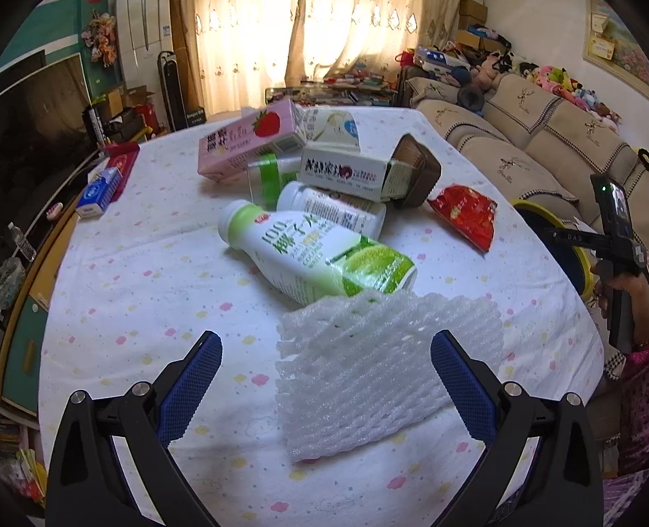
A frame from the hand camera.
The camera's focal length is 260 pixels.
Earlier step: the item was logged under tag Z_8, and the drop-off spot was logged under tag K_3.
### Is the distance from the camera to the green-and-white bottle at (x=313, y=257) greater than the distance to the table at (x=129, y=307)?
no

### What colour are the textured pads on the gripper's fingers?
Dark blue

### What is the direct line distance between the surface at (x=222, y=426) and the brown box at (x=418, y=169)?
26.5 cm

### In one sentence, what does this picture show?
A gripper reaches toward a cluttered, cloth-covered table in a living room, with a sofa and curtained windows behind it.

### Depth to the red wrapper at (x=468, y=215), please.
25.1 cm

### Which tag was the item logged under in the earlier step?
Z_8

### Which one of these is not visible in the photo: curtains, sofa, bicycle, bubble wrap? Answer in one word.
Bicycle

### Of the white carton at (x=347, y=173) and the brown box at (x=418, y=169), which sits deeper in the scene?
the brown box

